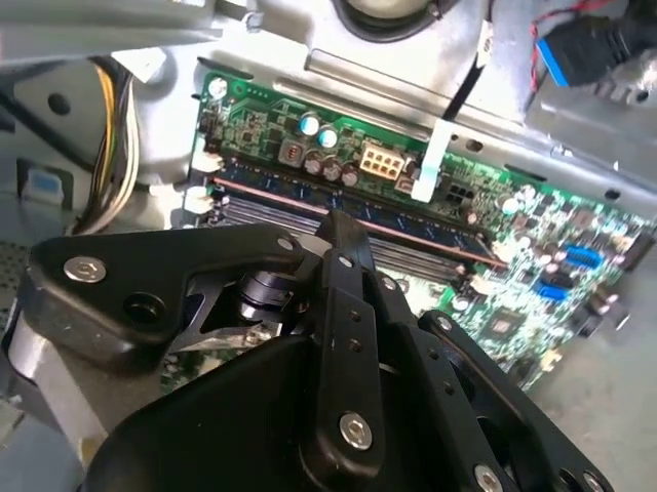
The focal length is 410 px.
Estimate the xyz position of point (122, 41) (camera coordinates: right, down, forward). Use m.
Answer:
(-0.043, -0.043, 0.085)

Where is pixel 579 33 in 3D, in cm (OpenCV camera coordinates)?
(8.7, -7.3, 13.8)

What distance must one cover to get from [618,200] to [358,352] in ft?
0.690

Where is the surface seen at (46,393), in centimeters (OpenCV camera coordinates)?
(-4.6, 2.4, 6.6)

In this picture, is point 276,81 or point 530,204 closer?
point 276,81

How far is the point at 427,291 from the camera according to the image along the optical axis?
9.20 inches

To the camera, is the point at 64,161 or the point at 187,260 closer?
the point at 187,260

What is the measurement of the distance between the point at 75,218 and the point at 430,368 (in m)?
0.199

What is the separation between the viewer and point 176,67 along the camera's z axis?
0.183 metres

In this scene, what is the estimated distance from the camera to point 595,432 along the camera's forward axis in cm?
22.5

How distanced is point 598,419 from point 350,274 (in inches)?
8.04

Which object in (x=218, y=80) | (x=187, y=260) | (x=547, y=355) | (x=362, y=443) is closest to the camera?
(x=362, y=443)

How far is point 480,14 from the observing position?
0.580 feet

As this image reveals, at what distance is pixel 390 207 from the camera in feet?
0.649

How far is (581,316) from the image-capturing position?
9.38 inches

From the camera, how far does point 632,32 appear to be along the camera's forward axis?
128mm

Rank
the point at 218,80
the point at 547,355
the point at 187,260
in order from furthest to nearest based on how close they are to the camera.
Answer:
the point at 547,355 → the point at 218,80 → the point at 187,260

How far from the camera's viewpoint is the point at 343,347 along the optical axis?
0.080m

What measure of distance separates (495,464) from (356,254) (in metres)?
0.077

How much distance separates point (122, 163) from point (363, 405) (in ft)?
0.576

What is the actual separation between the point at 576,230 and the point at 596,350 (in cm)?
7.7

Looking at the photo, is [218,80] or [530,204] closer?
[218,80]

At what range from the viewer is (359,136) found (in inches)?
7.46
